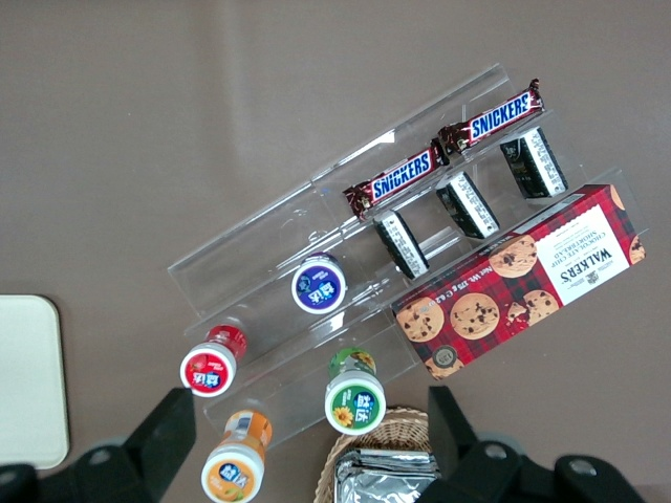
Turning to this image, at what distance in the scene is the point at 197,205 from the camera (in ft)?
1.859

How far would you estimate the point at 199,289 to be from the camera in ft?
1.905

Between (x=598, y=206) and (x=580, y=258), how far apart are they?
52 millimetres

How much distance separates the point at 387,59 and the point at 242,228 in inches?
11.67

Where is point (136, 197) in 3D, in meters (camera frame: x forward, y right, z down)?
(0.562, -0.276, -0.069)

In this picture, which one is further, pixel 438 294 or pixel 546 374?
pixel 546 374

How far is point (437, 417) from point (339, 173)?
0.464m

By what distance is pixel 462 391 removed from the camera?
0.608 m

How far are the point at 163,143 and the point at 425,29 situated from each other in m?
0.375

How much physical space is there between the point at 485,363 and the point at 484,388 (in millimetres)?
39

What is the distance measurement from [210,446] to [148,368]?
0.151 meters

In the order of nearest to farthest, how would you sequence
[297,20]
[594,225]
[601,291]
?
[594,225], [297,20], [601,291]

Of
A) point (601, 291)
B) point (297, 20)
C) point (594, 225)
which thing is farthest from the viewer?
point (601, 291)

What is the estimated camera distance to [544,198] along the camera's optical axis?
443mm

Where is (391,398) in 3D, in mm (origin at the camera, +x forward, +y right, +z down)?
(618, 74, 224)

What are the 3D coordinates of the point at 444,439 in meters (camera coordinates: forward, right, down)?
(0.118, 0.029, 0.054)

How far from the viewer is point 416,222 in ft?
1.913

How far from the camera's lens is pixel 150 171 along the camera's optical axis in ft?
1.834

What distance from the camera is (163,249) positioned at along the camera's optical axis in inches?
22.56

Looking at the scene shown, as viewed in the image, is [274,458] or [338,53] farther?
[274,458]

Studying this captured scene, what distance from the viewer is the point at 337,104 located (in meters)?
0.555

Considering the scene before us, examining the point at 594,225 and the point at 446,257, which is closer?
the point at 594,225

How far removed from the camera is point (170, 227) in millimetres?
569
